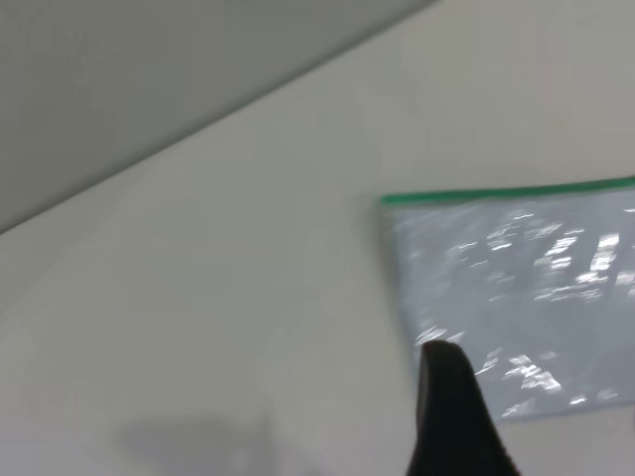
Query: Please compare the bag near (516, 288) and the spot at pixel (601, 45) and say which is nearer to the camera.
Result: The bag near (516, 288)
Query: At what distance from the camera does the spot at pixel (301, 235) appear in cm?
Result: 55.5 centimetres
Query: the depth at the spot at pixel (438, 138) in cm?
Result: 59.5 centimetres
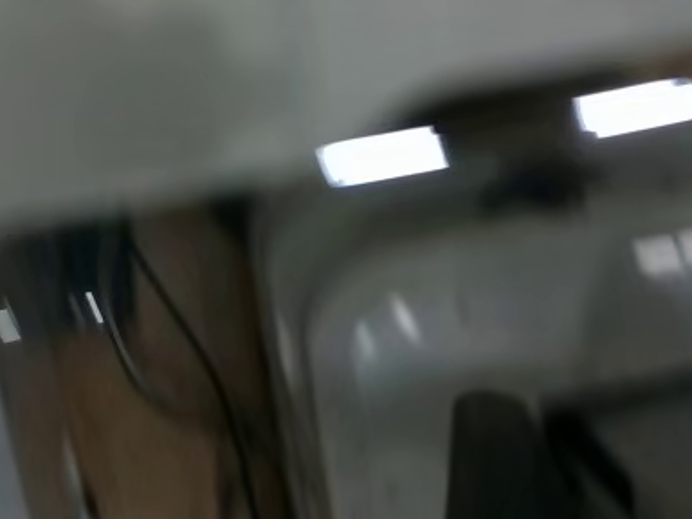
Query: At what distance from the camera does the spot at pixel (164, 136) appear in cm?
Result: 38.7 centimetres
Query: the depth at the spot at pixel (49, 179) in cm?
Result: 38.2 centimetres
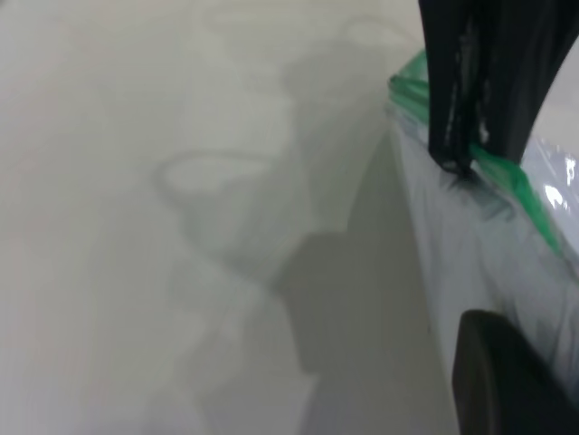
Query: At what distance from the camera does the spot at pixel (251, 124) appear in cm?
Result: 31.4 centimetres
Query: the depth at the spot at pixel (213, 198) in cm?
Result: 27.7 centimetres
